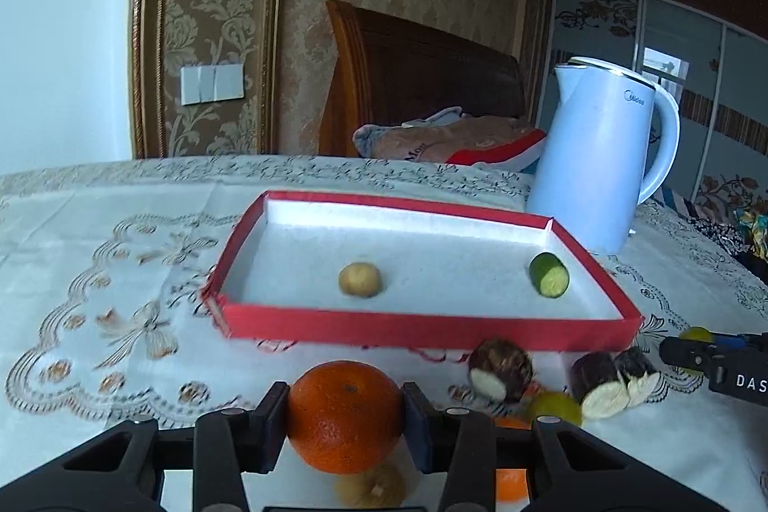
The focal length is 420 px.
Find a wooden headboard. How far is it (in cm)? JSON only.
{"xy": [399, 70], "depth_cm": 130.7}
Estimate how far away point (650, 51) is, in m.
2.334
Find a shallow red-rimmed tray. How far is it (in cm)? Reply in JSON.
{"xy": [452, 264], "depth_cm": 37.6}
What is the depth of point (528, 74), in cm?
256.1
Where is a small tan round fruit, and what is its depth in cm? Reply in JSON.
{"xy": [359, 279], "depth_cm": 30.7}
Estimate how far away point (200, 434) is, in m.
0.087
